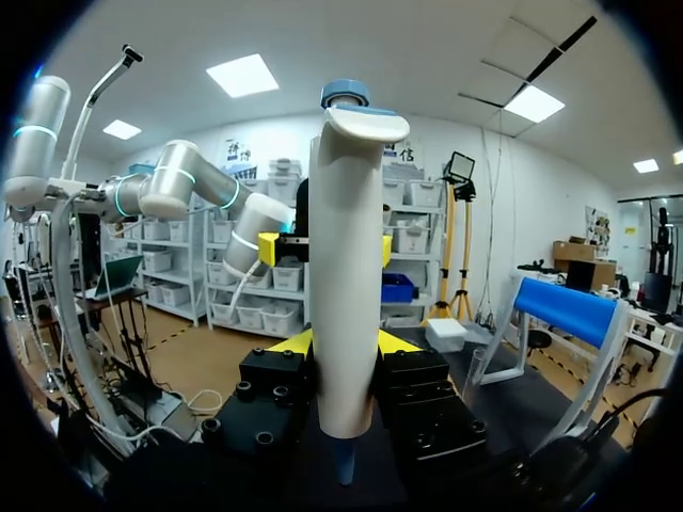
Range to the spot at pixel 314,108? 7.7 feet
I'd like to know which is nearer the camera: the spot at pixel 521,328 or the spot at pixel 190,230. the spot at pixel 521,328
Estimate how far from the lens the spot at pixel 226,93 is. 5.9 feet
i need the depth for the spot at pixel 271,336 7.1 feet
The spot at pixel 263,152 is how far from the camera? 8.2 feet
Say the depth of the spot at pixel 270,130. 8.1 feet
